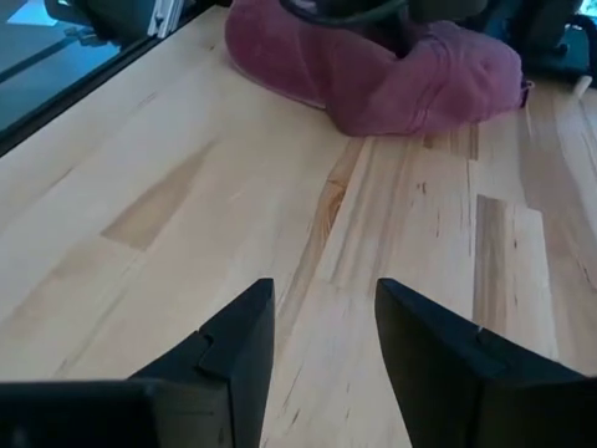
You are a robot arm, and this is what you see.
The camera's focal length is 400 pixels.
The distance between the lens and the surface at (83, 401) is 0.03 m.
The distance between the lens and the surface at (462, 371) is 0.06 m.
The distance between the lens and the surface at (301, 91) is 0.35 m.
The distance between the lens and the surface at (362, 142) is 0.32 m.
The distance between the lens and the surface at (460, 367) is 0.06 m.
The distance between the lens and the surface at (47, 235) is 0.23 m.
